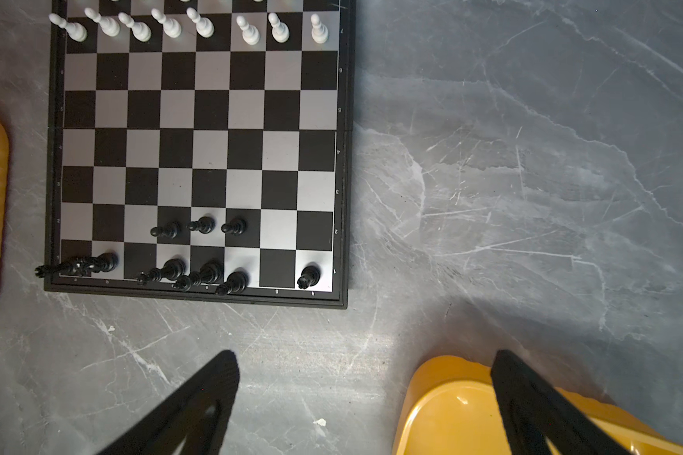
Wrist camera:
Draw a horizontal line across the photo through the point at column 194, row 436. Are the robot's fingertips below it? No.
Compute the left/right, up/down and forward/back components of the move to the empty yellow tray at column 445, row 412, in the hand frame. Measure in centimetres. Approximately 8.2 cm to the right, 19.3 cm down and 8.6 cm forward.
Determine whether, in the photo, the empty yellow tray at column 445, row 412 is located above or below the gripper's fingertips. The empty yellow tray at column 445, row 412 appears below the gripper's fingertips in the photo.
